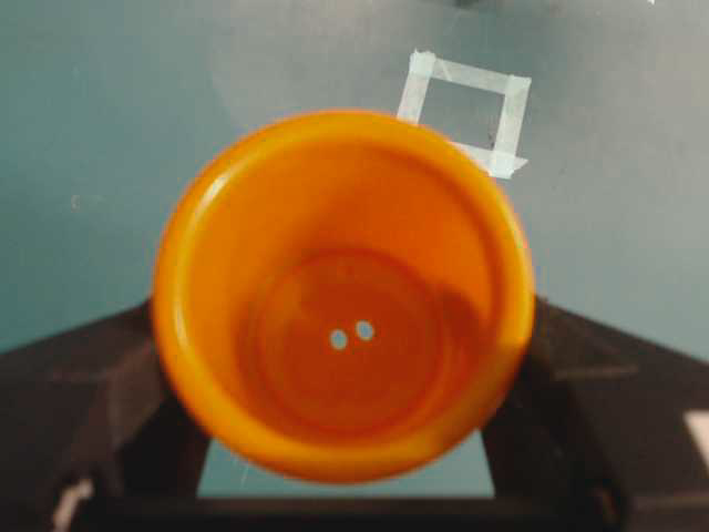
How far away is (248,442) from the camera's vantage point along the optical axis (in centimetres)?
10.3

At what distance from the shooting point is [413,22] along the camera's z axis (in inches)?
15.23

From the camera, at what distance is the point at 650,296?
353mm

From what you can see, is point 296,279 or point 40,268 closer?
point 296,279

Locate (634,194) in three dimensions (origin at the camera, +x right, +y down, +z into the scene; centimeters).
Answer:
(15.2, -3.5, 36.6)

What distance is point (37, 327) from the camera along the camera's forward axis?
0.340 m

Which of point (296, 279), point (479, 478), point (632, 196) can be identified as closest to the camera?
point (296, 279)

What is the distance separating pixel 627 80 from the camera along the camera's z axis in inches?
15.07

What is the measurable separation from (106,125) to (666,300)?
0.982 ft

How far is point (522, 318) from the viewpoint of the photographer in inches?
4.31

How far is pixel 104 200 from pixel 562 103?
245mm

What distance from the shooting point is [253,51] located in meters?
0.379

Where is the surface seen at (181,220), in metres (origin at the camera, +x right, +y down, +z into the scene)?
(-0.026, -0.007, 0.113)

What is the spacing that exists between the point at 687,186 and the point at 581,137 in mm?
61

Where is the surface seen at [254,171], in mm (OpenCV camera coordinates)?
(-15, -15, 119)

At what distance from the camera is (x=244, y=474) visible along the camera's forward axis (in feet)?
1.065

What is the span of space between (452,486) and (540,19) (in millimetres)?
254

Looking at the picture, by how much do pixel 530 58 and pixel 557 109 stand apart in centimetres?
3.3

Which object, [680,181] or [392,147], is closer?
[392,147]

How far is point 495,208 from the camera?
0.377 ft

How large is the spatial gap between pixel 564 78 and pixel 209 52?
7.56 inches

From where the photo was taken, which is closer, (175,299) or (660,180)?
(175,299)

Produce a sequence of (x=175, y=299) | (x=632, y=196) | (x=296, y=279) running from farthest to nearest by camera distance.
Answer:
(x=632, y=196), (x=296, y=279), (x=175, y=299)
